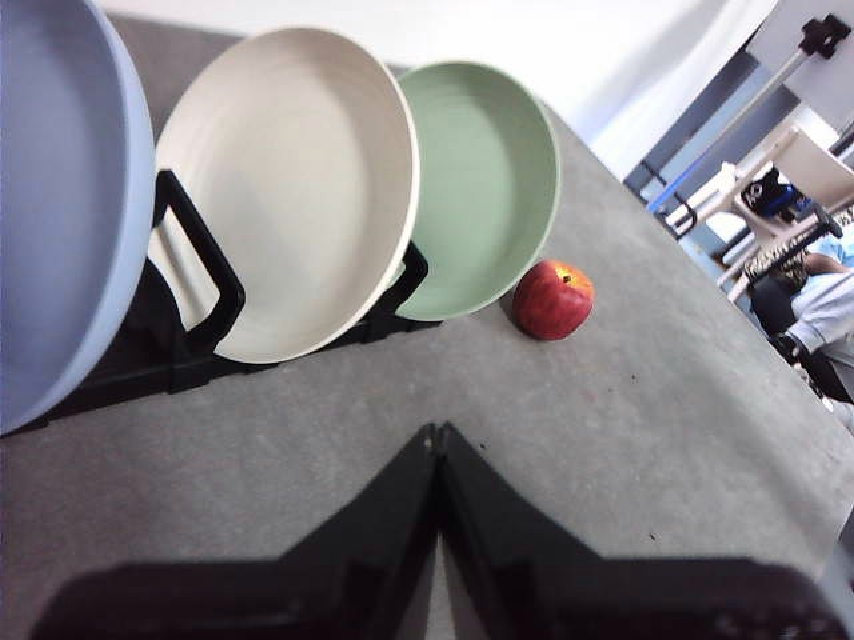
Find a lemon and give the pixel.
not visible
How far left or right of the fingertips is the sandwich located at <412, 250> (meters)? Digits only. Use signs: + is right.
sandwich not found
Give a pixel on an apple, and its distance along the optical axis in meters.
<553, 298>, 0.555m
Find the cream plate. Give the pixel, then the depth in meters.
<287, 188>, 0.388m
